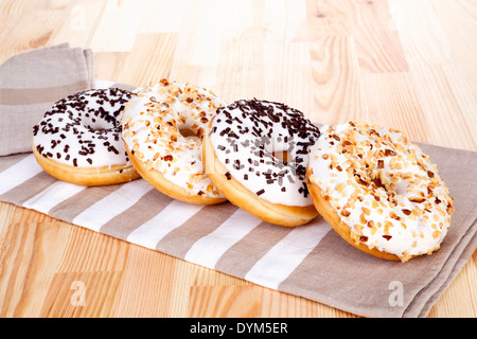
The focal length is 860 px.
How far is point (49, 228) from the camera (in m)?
0.51
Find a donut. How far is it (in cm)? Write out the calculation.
Location: (378, 191)
Edges: (318, 140), (440, 243)
Apparent size = √((440 - 318)² + (243 - 140)²) = 160 px
Physical size ≈ 8.6 cm
Distance from the camera = focal length · physical size / apparent size = 860 · 8.6 / 160 = 46.2 cm
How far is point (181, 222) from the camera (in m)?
0.51
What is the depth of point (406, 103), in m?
0.65
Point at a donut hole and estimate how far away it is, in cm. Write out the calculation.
Location: (390, 184)
Edges: (371, 176), (406, 192)
Apparent size = √((406 - 371)² + (192 - 176)²) = 38 px
Physical size ≈ 2.2 cm
Distance from the camera = focal length · physical size / apparent size = 860 · 2.2 / 38 = 49.8 cm
